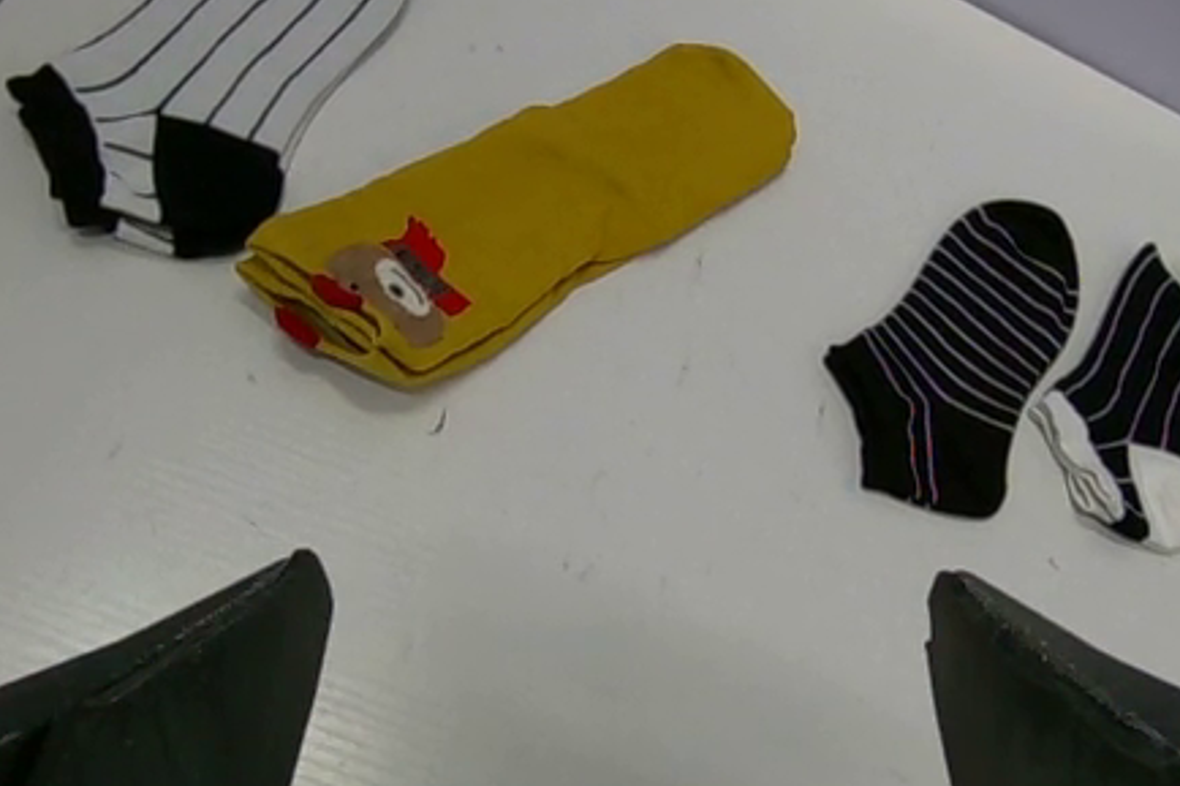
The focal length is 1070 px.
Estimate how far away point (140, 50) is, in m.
0.418
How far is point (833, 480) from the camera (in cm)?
45.7
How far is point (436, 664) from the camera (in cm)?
37.2
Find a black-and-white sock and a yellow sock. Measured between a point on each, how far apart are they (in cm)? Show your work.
Black-and-white sock: at (167, 123), depth ≈ 40.7 cm
Yellow sock: at (409, 278), depth ≈ 41.5 cm
Gap across the image ≈ 10.9 cm
Depth gap = 41.5 - 40.7 = 0.8 cm
Straight-line distance = √(gap across the image² + depth gap²) = √(10.9² + 0.8²) = 10.9 cm
